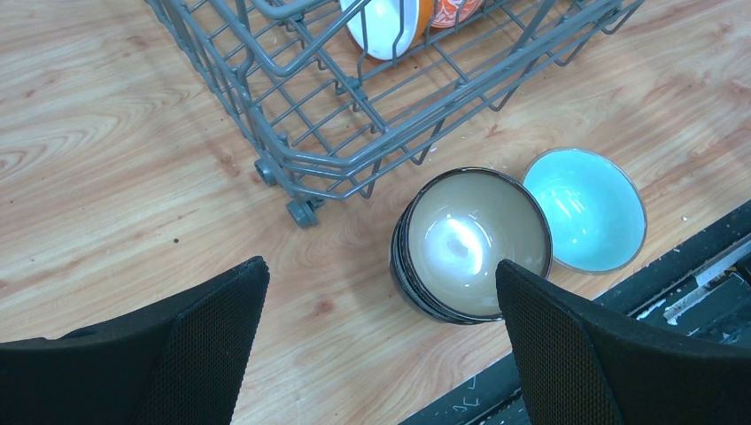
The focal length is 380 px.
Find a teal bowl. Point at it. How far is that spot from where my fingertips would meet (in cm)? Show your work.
Where the fingertips would meet: pixel (380, 264), depth ≈ 14.9 cm
Teal bowl: pixel (583, 189), depth ≈ 36.9 cm
Ahead = object depth − fingertip depth = 36.9 − 14.9 = 22.0 cm
Right of the fingertips ≈ 19.6 cm
Down from the fingertips ≈ -4.4 cm
Total distance = √(ahead² + right² + down²) = √(22.0² + 19.6² + (-4.4)²) = 29.8 cm
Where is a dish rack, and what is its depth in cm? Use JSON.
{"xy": [313, 83], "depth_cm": 41.7}
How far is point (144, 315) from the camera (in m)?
0.09
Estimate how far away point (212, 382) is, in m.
0.10
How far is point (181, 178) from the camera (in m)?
0.37
